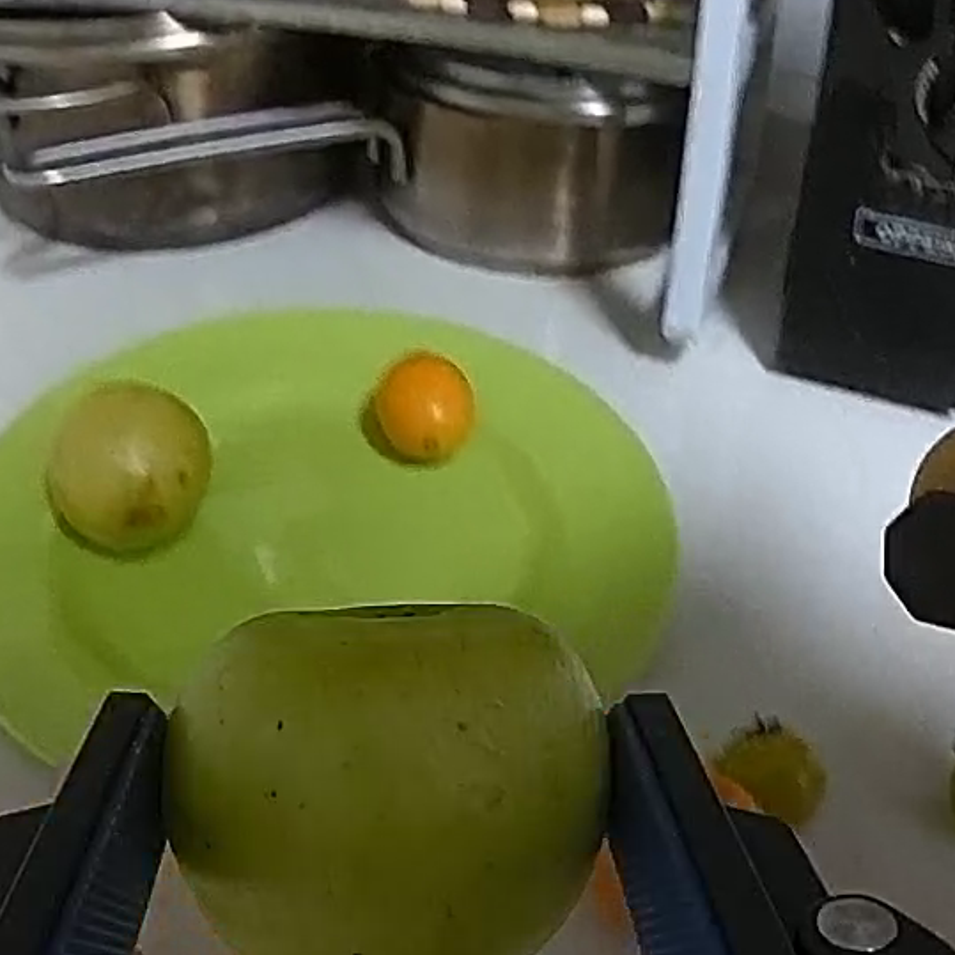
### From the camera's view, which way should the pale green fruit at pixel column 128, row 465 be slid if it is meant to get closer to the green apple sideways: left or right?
right

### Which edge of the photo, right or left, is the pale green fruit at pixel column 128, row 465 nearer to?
left

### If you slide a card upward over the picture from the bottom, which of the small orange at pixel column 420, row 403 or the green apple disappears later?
the small orange

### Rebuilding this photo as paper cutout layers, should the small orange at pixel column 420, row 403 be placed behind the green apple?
yes

